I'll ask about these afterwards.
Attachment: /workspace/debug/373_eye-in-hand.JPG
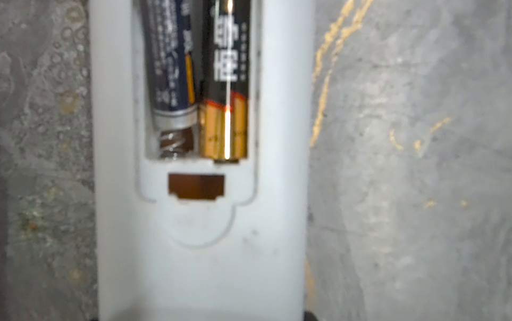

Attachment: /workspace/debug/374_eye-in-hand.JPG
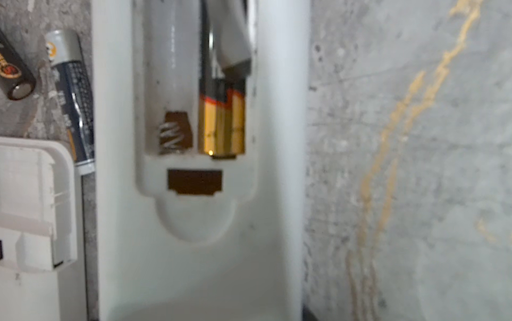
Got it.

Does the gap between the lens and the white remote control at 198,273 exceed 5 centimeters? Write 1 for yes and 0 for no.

1

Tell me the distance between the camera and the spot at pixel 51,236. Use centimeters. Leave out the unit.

10.4

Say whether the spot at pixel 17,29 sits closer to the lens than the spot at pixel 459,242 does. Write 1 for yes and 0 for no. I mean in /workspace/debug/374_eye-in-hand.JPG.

0

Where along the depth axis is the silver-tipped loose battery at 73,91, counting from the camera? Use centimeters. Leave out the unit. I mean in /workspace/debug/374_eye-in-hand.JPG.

10.0

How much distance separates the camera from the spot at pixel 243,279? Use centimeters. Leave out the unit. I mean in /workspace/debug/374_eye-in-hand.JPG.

8.0

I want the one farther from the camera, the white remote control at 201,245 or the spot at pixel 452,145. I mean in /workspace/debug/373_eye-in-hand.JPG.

spot at pixel 452,145

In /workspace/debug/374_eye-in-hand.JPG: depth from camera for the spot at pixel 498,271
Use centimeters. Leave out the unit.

8.9

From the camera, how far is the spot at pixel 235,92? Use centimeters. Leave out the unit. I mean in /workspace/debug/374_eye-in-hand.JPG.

7.5

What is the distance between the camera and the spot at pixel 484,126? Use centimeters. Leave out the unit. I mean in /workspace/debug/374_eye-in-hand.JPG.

8.5

